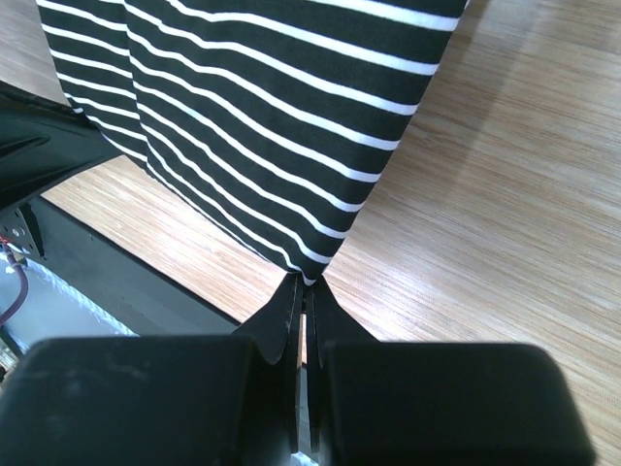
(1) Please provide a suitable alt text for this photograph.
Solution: A black gripper pinches a dark fabric with white stripes above a light wood-grain surface.
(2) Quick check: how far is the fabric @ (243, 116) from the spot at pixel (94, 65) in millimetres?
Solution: 92
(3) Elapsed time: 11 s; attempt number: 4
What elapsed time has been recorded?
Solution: The recorded elapsed time is 11 seconds.
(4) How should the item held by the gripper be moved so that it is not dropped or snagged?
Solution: Keep a firm grip on the pinched edge and lift it slowly so that the loose material hangs freely.
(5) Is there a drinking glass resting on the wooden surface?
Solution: No, there is not.
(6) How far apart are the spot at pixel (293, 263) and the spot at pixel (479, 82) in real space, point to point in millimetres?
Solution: 84
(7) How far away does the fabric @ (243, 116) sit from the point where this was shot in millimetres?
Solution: 126
